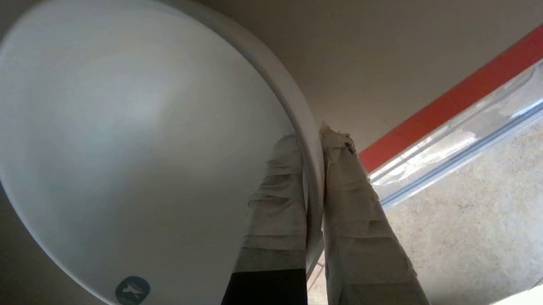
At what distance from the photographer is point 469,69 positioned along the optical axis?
11.1 cm

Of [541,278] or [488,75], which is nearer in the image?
[488,75]

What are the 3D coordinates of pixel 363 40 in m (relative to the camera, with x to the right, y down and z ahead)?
(0.034, -0.041, 0.119)

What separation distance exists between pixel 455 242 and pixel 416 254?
0.251 ft

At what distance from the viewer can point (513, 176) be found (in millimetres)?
529

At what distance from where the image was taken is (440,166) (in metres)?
0.308

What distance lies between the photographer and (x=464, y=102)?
0.115 m

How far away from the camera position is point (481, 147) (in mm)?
286

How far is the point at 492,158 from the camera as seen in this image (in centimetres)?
53.5

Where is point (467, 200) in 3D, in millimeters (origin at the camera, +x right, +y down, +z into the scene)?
(349, 86, 570)

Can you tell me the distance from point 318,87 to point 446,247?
611mm

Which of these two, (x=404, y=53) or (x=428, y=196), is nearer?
(x=404, y=53)

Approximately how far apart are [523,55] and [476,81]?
0.049ft

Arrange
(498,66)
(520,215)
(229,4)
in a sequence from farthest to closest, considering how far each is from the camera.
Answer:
(520,215) > (229,4) > (498,66)

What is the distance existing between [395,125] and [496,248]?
602 mm

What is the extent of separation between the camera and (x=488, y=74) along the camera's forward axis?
0.358 ft

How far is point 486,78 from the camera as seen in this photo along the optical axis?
0.360ft

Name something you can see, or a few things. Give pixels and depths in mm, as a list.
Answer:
- tiled floor (494, 203): 553 mm
